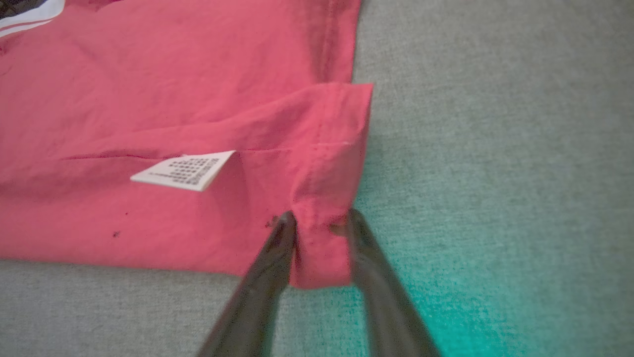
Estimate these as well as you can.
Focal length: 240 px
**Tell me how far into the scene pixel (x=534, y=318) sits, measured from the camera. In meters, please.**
around 0.080 m

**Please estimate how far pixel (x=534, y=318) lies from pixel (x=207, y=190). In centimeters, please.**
around 13.2 cm

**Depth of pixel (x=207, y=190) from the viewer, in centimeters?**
around 10.5 cm

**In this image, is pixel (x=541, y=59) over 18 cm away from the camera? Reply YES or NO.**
NO

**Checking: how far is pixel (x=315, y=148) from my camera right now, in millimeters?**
around 89 mm

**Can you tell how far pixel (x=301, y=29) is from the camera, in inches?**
around 4.5 in

